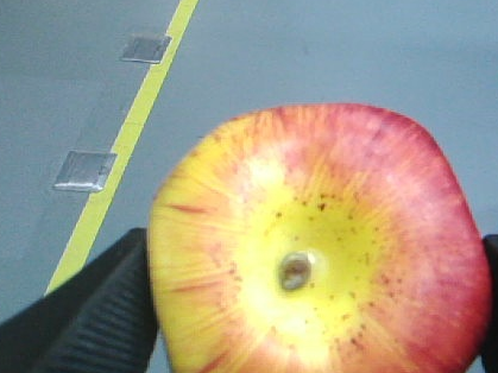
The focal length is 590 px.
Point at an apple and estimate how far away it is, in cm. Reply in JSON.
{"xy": [320, 279], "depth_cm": 10.4}
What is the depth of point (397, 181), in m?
0.106
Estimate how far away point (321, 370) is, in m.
0.098
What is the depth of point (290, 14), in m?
1.797
